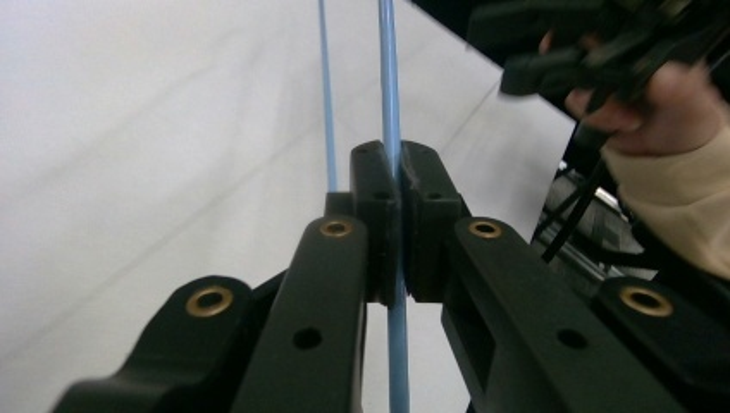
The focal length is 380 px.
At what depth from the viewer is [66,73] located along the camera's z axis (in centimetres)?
23.9

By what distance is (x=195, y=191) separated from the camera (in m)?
0.230

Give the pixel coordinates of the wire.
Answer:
(391,104)

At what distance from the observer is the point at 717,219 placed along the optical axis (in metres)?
0.271

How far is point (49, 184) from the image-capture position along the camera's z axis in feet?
0.657

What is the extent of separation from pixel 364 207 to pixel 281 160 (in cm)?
19.1

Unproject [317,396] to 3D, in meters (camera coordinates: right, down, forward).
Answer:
(-0.006, 0.023, 0.045)

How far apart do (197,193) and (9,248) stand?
8.9 cm

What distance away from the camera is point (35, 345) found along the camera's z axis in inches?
6.45

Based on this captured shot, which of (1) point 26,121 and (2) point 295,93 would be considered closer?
(1) point 26,121

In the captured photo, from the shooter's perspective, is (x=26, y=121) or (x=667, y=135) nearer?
(x=26, y=121)

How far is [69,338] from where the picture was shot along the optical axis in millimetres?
170

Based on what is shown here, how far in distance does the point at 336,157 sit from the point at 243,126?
0.071 meters

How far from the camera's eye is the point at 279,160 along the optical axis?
26.6 centimetres

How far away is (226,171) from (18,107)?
12.0 centimetres

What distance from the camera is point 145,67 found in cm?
26.4

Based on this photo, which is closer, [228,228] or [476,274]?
[476,274]

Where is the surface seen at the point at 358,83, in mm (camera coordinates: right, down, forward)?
(-5, -113, 343)
